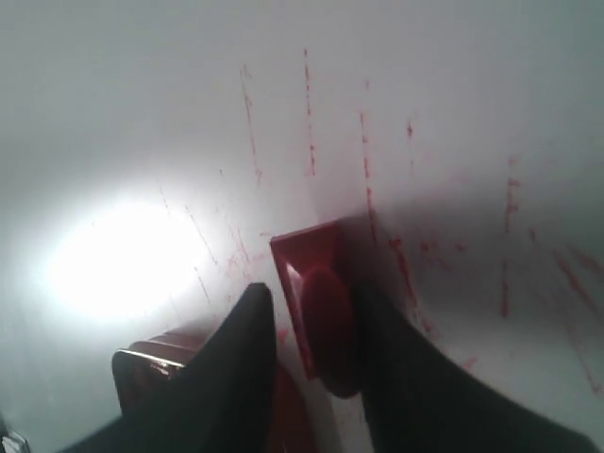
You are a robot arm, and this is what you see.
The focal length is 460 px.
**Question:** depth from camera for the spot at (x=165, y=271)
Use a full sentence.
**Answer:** The spot at (x=165, y=271) sits 0.237 m from the camera.

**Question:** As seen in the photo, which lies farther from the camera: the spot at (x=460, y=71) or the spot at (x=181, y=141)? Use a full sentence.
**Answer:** Of the spot at (x=460, y=71) and the spot at (x=181, y=141), the one sitting further away is the spot at (x=181, y=141).

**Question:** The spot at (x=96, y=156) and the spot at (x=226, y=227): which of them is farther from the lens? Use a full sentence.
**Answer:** Given the spot at (x=96, y=156) and the spot at (x=226, y=227), the farther one from the lens is the spot at (x=96, y=156).

